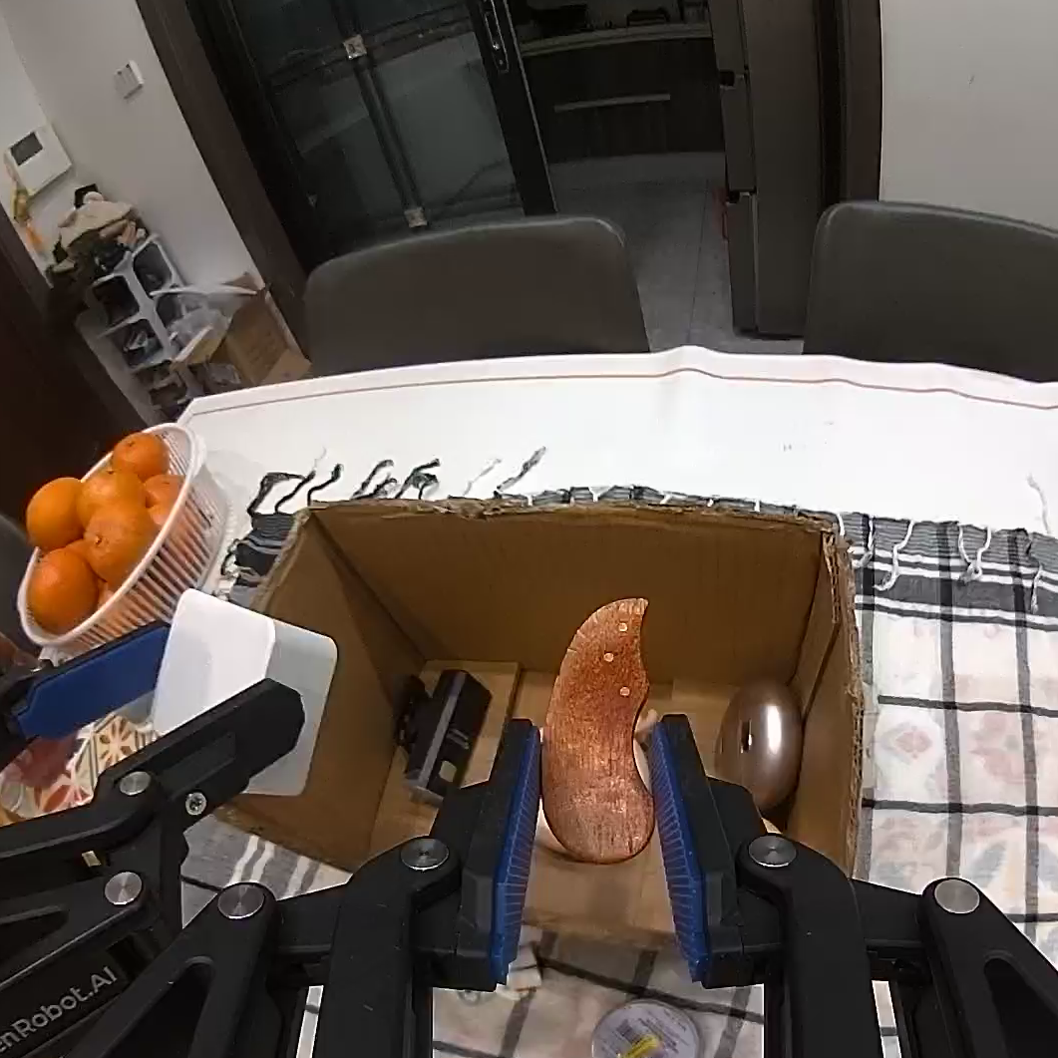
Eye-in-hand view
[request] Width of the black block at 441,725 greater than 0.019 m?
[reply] yes
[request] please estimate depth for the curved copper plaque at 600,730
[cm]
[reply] 11.9 cm
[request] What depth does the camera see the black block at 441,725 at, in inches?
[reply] 12.2 in
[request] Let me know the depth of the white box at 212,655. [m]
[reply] 0.138 m
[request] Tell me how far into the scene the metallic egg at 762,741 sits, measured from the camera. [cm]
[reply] 26.5 cm
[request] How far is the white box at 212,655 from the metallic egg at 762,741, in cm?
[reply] 22.4 cm
